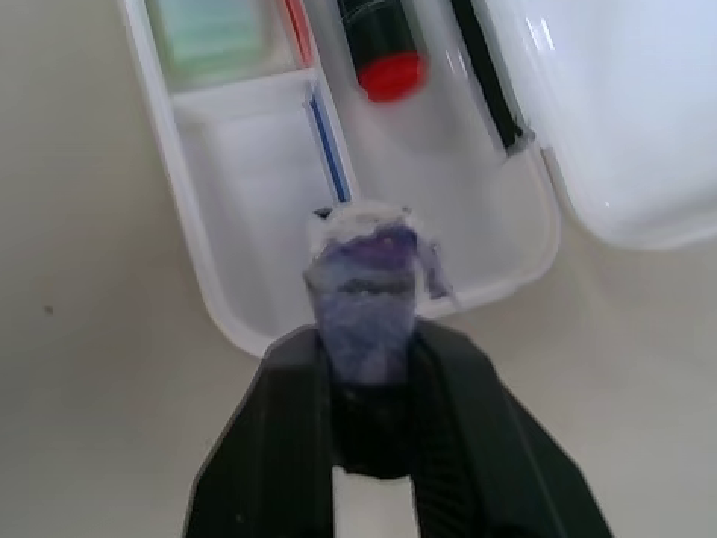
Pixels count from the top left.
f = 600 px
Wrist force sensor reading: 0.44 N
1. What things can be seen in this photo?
White compartment case, purplish-grey object, green item, dark red-ended cylinder, black stick, gripper
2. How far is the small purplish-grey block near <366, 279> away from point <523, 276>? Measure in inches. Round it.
About 3 inches, straight-line.
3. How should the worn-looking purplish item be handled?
Gently, with a light, steady grip
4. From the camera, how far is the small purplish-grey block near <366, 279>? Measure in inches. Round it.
That's 3 inches.
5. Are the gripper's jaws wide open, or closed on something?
Closed on something
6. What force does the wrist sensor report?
0.44 N
